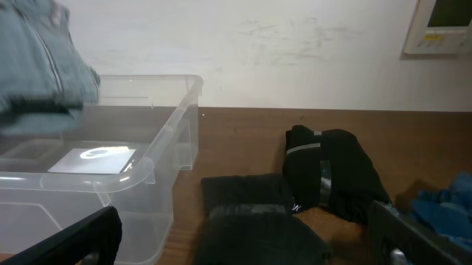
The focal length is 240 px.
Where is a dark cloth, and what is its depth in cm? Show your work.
Position in the image: (264, 188)
Endpoints: (203, 195), (290, 192)
Apparent size = √((290 − 203)² + (195 − 192)²) = 87 px
Actual size ≈ 11.1 cm
Depth = focal length × actual size ÷ apparent size = 240 × 11.1 ÷ 87 = 30.6 cm
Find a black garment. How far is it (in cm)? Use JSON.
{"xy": [355, 182], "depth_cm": 29.8}
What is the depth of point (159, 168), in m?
0.233
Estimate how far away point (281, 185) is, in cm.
31.4
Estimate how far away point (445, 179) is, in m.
0.377
